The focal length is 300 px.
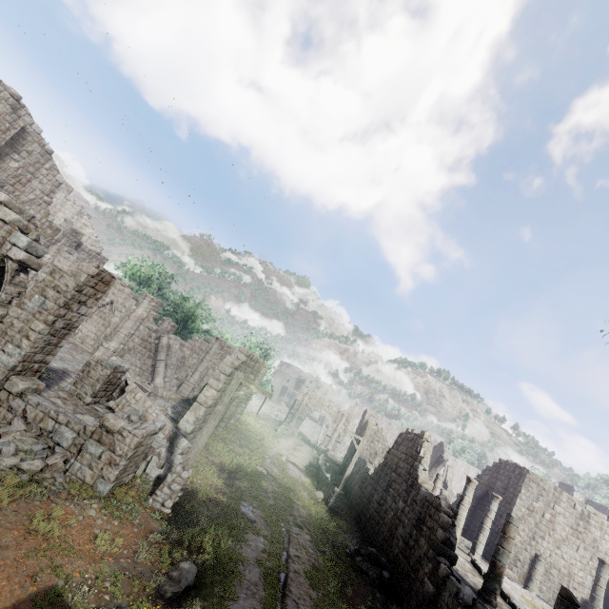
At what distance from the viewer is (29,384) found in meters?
9.76

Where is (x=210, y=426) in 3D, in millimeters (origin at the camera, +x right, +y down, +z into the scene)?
(-3220, 4201, 10461)

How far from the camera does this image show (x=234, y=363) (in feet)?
56.6

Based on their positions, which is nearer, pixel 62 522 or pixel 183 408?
pixel 62 522

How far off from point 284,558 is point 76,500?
7077 mm

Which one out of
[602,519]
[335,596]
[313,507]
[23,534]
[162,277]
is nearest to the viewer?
[23,534]

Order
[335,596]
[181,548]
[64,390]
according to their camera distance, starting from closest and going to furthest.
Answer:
1. [181,548]
2. [335,596]
3. [64,390]

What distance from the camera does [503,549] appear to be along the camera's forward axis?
1255 centimetres

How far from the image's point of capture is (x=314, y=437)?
50375 mm

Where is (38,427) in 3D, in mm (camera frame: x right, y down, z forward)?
(-8079, 3743, 9250)

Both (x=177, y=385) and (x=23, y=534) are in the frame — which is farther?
(x=177, y=385)

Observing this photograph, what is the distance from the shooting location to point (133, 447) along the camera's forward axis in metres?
8.98

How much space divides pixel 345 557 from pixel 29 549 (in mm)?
12465

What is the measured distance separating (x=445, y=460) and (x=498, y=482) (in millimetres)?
10392

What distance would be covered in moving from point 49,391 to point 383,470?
1942cm

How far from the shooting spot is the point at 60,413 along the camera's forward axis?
9.50 meters

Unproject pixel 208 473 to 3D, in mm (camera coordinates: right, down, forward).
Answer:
(-4169, 7363, 13273)

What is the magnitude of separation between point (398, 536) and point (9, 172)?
32.0 meters

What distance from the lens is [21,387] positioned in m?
9.55

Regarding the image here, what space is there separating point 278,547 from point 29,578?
7.85 meters

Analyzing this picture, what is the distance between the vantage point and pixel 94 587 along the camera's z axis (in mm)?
5922

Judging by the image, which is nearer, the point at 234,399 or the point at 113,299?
the point at 234,399

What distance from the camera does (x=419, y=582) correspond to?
1161 centimetres
